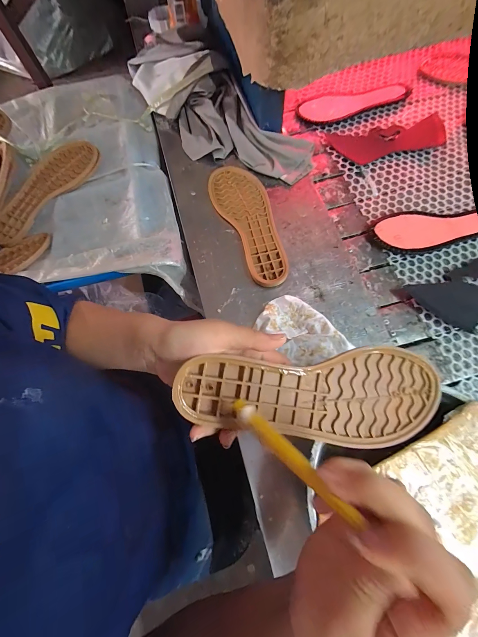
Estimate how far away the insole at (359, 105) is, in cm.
53.7
